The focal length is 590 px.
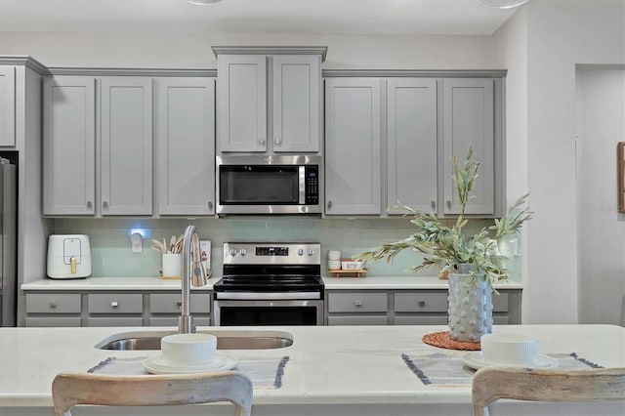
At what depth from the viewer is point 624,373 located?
3.79 ft

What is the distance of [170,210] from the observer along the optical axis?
155 inches

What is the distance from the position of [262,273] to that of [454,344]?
244 cm

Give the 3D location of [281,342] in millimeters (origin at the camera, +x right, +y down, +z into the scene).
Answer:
(-109, 476, 2094)

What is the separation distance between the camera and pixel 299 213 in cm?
393

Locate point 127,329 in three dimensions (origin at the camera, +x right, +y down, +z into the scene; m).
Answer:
(-0.68, 0.44, 2.15)

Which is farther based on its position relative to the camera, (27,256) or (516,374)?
(27,256)

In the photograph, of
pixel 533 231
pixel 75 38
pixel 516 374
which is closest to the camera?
pixel 516 374

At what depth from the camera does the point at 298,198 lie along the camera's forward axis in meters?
3.92

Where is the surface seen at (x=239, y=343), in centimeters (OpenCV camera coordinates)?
(-26, 49, 212)

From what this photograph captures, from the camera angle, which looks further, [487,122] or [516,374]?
[487,122]

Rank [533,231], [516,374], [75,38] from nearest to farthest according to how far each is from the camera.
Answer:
[516,374] < [533,231] < [75,38]

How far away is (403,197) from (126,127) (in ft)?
6.33

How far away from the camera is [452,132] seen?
158 inches

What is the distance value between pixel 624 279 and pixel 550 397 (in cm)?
305

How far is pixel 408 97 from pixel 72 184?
2335 mm

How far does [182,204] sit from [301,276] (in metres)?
0.96

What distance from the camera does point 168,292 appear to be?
12.1 feet

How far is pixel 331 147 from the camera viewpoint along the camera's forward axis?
13.1 feet

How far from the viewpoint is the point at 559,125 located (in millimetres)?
3639

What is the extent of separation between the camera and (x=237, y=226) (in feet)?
14.0

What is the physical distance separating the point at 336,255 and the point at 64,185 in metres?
1.90

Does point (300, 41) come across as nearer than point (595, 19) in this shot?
No
